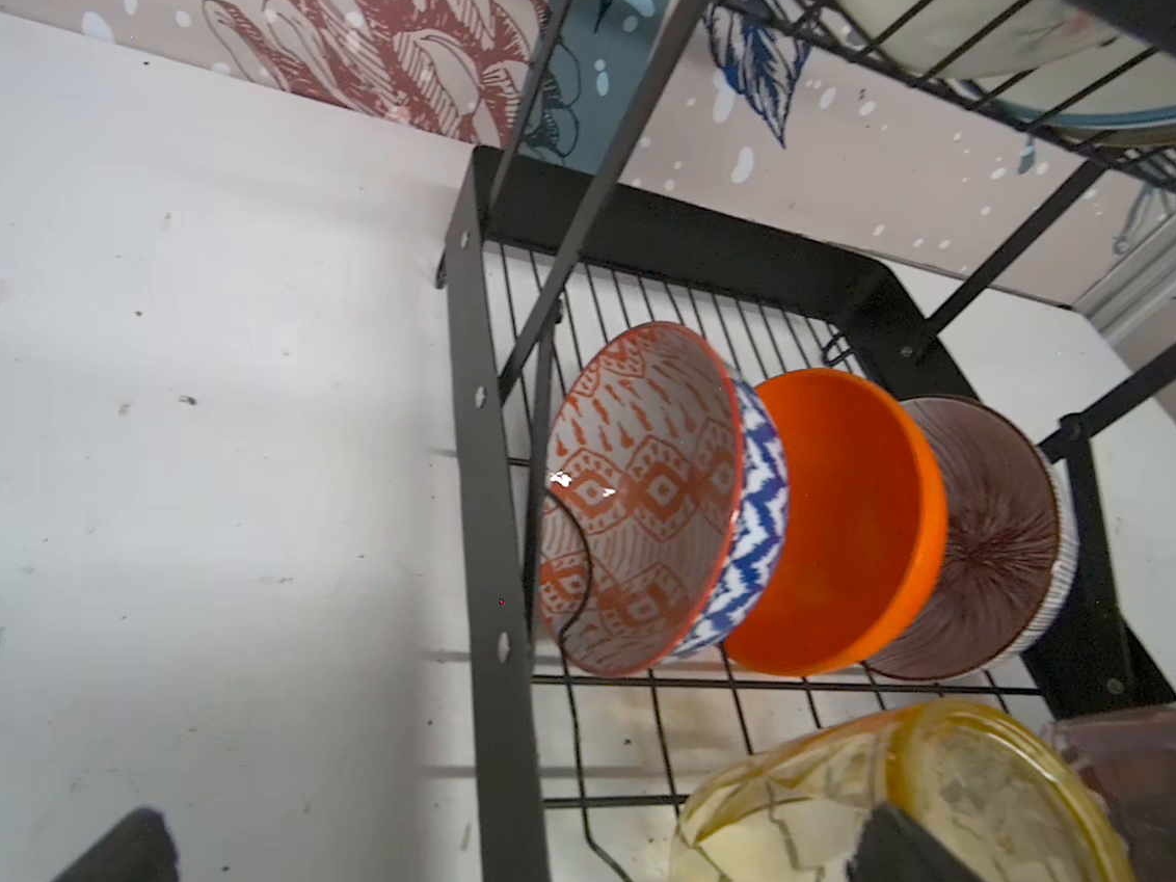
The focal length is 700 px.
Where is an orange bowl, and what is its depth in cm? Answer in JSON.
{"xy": [842, 600], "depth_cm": 25.3}
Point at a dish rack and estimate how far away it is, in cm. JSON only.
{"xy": [571, 255], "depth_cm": 21.2}
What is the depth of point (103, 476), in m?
0.26
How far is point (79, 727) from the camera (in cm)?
21.1
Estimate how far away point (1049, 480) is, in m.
0.25
